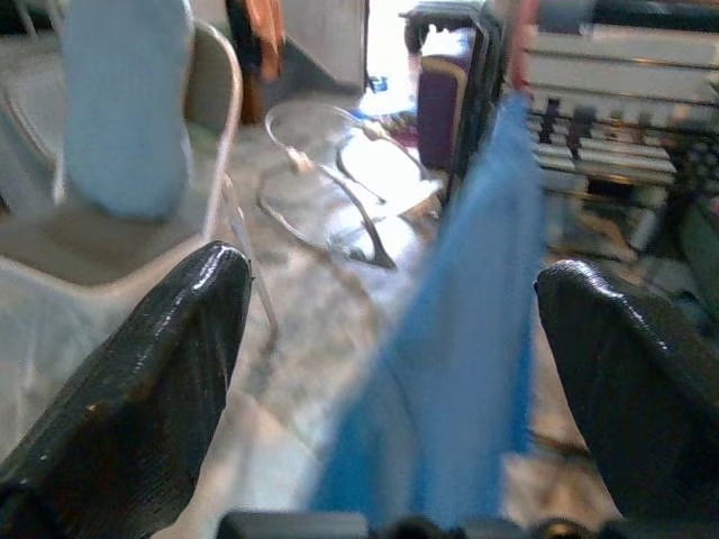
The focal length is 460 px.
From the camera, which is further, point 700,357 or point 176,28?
point 176,28

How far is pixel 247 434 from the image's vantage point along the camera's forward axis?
964 millimetres

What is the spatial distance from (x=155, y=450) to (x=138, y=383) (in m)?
0.011

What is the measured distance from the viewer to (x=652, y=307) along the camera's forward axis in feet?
0.245

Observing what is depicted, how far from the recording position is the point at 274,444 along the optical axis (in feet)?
3.104

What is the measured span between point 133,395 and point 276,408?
1016 mm

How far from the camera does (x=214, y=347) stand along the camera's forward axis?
78mm

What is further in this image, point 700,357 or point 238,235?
point 238,235

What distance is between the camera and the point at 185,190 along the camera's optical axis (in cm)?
88.2

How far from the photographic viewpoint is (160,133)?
0.819 metres

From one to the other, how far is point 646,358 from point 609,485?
25mm

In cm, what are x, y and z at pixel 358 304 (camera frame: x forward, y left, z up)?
(129.5, 0.1, -11.0)

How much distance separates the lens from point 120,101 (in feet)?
2.711

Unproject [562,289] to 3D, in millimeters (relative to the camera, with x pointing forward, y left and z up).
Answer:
(93, -41, -5)

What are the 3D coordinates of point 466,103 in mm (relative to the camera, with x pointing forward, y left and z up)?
(842, -198, 299)

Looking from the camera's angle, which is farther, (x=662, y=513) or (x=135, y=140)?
(x=135, y=140)

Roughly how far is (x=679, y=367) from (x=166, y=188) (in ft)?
2.953

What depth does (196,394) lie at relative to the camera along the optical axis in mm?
72

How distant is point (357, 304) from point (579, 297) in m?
1.214

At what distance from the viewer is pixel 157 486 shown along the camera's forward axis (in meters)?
0.066

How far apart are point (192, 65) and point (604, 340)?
3.006ft
